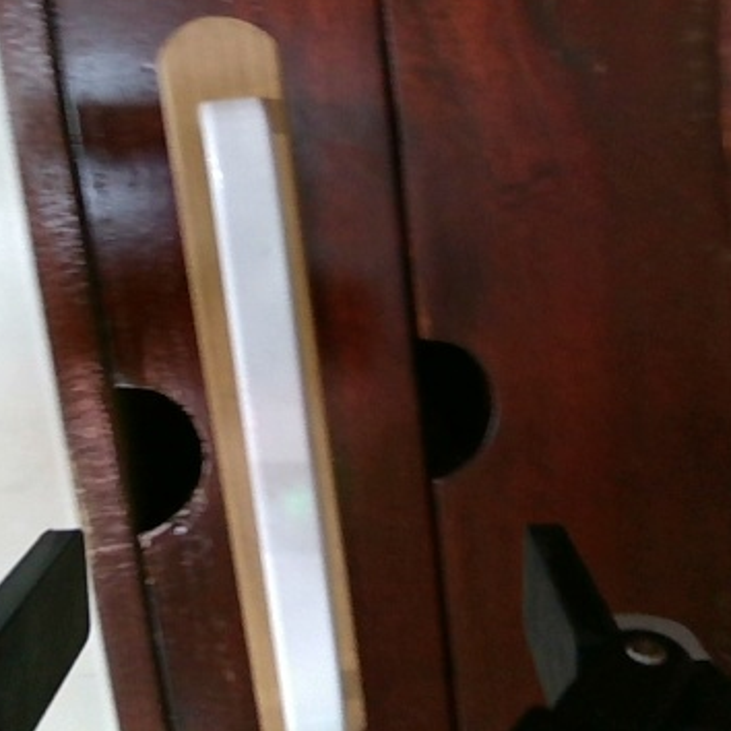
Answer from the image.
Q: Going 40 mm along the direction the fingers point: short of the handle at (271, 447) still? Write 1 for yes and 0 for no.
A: 0
